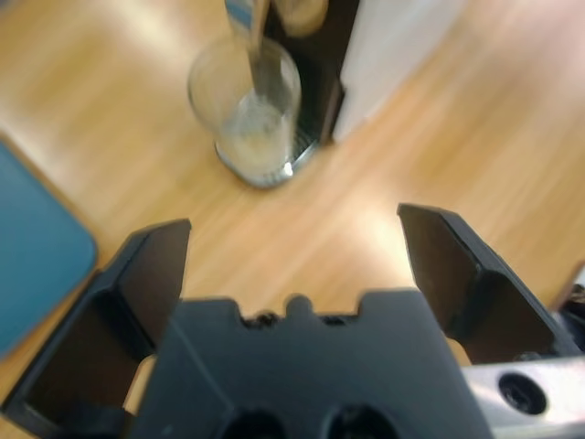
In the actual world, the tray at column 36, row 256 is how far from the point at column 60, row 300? About 5.1 centimetres.
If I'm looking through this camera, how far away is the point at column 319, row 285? Maybe 26.5 centimetres.
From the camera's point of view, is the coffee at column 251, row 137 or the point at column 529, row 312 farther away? The farther one is the coffee at column 251, row 137.
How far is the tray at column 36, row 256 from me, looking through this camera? 25.6 centimetres from the camera.
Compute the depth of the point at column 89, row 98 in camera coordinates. The point at column 89, row 98 sits about 28.1 centimetres away.
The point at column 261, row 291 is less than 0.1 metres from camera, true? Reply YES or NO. NO
